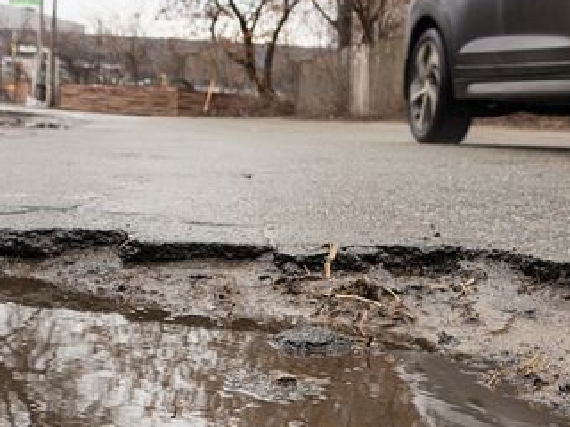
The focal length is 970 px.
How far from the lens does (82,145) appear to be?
733 centimetres

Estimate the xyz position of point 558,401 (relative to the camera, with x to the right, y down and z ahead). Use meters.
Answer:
(0.48, 0.33, 1.69)

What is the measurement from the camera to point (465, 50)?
6.00m

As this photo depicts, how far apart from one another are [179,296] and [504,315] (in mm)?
774

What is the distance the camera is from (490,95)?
5893mm

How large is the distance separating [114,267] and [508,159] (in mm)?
3303

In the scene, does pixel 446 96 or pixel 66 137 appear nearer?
pixel 446 96

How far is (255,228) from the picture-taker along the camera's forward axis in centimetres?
285

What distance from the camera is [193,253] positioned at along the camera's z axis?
8.52ft

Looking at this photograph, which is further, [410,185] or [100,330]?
[410,185]

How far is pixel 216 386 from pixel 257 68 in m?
27.1

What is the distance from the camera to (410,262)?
8.24ft

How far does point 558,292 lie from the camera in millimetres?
2296

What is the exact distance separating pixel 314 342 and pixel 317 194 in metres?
1.74

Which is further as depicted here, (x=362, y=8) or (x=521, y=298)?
(x=362, y=8)

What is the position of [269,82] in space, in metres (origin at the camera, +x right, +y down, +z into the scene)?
(-0.44, -3.79, 27.93)

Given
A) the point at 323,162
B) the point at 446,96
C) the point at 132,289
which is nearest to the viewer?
the point at 132,289

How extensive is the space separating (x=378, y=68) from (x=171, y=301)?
19.9 meters

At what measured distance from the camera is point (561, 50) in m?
5.18

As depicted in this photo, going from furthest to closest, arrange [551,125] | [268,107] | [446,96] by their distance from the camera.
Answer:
[268,107], [551,125], [446,96]

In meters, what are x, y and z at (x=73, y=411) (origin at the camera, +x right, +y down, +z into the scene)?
(-0.33, 0.31, 1.53)

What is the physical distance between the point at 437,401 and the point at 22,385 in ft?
2.33

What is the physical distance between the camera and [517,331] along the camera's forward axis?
2.09 metres
